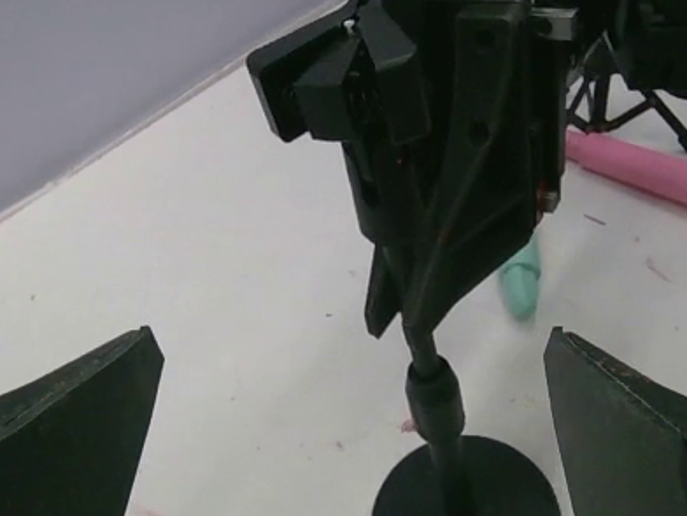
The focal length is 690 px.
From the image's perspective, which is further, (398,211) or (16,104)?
(16,104)

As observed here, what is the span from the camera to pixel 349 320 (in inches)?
20.82

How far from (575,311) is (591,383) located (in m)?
0.406

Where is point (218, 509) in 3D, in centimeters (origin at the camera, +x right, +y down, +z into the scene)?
(-7.8, 15.8, 43.3)

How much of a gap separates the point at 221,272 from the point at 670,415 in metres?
0.516

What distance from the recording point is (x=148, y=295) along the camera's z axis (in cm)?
58.2

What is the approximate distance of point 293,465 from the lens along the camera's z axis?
0.447 metres

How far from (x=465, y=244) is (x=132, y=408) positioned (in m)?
0.155

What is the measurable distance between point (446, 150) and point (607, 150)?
15.69 inches

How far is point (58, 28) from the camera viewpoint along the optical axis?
0.691m

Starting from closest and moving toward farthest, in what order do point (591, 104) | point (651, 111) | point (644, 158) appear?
point (644, 158) < point (591, 104) < point (651, 111)

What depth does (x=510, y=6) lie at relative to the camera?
0.232 metres

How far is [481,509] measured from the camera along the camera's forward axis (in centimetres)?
39.1

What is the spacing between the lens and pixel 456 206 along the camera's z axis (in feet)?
0.803

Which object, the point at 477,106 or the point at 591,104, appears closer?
the point at 477,106

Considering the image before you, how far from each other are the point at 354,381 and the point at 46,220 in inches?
14.78

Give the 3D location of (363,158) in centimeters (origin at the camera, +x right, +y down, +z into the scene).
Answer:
(0.6, -3.0, 20.7)

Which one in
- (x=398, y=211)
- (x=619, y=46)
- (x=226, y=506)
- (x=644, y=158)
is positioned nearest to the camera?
(x=398, y=211)

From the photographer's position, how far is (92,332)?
561 millimetres

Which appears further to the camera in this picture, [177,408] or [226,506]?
[177,408]

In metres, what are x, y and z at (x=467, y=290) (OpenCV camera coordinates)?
(0.049, 0.013, 0.270)

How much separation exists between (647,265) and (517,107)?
13.10 inches

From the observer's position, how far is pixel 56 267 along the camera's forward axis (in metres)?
0.627
